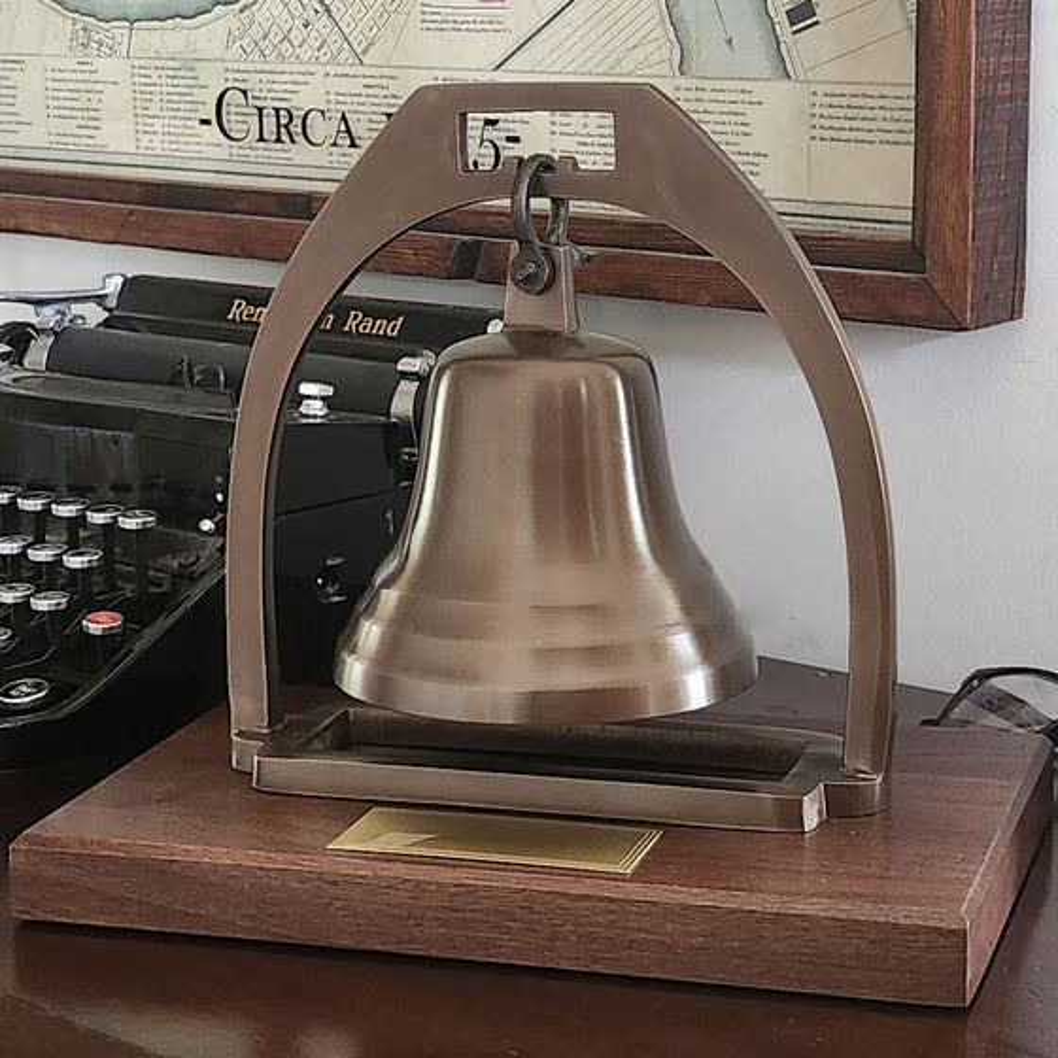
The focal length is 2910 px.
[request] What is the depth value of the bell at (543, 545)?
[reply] Roughly 92.2cm from the viewpoint.
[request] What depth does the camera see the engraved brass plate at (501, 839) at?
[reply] 91.7cm from the camera.
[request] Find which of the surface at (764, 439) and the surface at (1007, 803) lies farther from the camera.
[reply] The surface at (764, 439) is the more distant one.
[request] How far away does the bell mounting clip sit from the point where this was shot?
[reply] About 91.0cm from the camera.
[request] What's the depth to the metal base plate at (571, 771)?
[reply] The metal base plate at (571, 771) sits about 94.8cm away.
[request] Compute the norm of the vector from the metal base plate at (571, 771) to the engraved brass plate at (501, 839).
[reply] About 4.3cm, straight-line.
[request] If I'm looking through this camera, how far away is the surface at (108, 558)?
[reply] 113.5cm.
